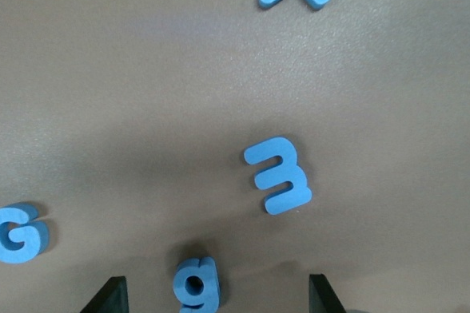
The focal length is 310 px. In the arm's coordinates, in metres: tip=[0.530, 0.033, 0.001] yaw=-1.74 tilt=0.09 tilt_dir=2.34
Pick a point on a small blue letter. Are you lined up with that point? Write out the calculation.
Small blue letter: pixel (195, 280)
Spot straight below the gripper: (218, 280)
Offset right in the picture ~ -0.014 m
Offset up in the picture ~ -0.003 m
Picture right, in the arm's axes = (cos(yaw), sin(yaw)) = (cos(-1.74), sin(-1.74)) = (-0.168, -0.986)
Picture up, in the arm's axes = (-sin(yaw), cos(yaw)) = (0.986, -0.168)
Move = offset right * picture right + offset up * picture up = -0.014 * (-0.168, -0.986) + (-0.003) * (0.986, -0.168) = (-0.001, 0.014) m
Goal = tip + move = (0.530, 0.033) + (-0.001, 0.014) = (0.529, 0.047) m
Length of the move = sqrt((-0.001)**2 + 0.014**2) = 0.014 m
Lined up (within 0.02 m)? 0.014 < 0.02, so yes
